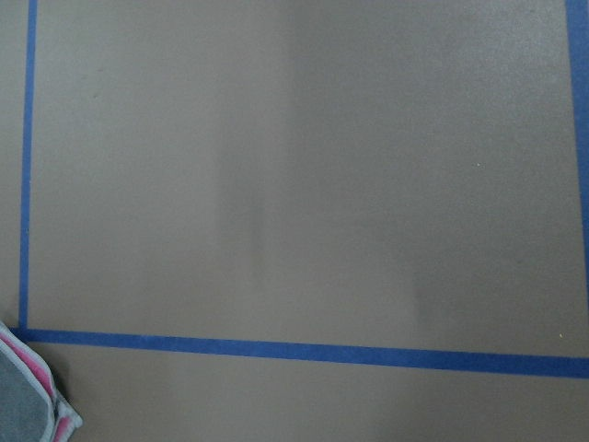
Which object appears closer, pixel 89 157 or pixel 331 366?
pixel 331 366

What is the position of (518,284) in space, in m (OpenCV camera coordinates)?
(0.116, 0.034, 0.220)

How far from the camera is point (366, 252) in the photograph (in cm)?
24.9

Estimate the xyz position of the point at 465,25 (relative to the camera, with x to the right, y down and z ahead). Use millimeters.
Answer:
(96, -109, 239)

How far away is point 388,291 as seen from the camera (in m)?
0.24

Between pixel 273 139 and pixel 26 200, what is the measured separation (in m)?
0.23

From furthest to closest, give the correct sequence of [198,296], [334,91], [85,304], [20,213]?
1. [20,213]
2. [85,304]
3. [198,296]
4. [334,91]

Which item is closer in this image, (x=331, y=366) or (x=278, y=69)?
(x=331, y=366)

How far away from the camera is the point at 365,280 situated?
0.814 ft

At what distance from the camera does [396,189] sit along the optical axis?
246 millimetres

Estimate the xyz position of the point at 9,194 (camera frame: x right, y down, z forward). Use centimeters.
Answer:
(-24.4, -2.1, 36.2)

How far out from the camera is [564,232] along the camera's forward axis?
21.4 cm

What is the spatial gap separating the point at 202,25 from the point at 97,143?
121 millimetres

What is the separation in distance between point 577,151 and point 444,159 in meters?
0.06

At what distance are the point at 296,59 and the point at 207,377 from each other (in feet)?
0.71

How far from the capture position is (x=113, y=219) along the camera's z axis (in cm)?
31.9

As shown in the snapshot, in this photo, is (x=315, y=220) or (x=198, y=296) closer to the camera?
(x=315, y=220)

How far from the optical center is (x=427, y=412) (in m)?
0.23

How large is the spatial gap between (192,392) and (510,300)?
0.20 metres

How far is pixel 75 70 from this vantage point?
34.5 centimetres

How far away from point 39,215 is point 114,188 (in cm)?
8.0

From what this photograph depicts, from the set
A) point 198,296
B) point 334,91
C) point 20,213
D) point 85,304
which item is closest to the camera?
point 334,91

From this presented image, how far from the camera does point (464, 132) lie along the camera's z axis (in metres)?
0.23
